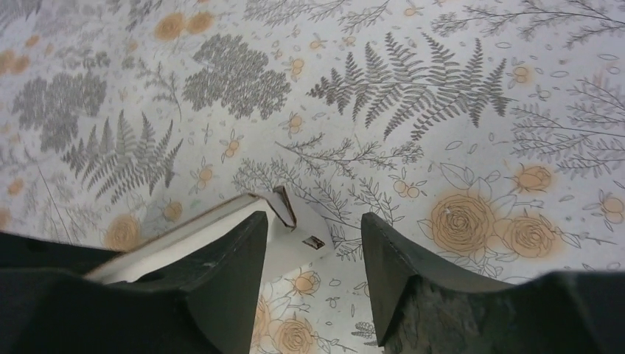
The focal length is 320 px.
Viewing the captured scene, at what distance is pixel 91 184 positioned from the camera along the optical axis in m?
0.325

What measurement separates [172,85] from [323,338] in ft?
0.935

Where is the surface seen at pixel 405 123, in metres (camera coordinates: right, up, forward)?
(0.071, 0.045, 0.251)

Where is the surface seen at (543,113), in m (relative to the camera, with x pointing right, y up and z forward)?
(0.162, 0.048, 0.224)

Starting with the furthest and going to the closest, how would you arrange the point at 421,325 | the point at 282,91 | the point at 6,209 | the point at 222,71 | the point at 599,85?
the point at 6,209, the point at 222,71, the point at 282,91, the point at 599,85, the point at 421,325

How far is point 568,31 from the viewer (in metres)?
0.237

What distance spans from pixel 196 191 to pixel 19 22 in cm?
43.9

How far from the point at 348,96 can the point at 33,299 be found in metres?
0.260

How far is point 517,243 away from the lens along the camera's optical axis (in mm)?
205

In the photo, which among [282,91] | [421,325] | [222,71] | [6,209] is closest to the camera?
[421,325]

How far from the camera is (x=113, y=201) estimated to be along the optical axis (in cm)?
30.9

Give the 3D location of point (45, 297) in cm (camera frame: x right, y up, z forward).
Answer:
(-2.9, -1.2, 3.3)

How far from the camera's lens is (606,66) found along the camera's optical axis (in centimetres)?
22.2

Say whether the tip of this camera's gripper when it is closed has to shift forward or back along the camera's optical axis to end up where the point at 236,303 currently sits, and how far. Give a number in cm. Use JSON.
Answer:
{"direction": "back", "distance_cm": 5.4}

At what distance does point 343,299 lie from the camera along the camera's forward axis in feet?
0.736

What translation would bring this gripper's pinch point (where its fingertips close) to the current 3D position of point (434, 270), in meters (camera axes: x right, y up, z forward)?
(0.030, -0.004, -0.070)

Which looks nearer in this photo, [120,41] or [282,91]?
[282,91]

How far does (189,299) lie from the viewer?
6.1 cm

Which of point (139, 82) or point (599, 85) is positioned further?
point (139, 82)

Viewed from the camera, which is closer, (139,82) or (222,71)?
(222,71)

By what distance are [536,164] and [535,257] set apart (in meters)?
0.063

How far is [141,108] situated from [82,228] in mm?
135

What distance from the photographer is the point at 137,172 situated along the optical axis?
0.312 meters

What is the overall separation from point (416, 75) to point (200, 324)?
25.0 cm

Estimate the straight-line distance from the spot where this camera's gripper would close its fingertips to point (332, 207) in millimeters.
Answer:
98

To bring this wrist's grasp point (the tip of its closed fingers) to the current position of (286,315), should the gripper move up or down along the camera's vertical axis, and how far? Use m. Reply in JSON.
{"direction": "down", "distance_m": 0.080}

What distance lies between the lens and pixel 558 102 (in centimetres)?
22.4
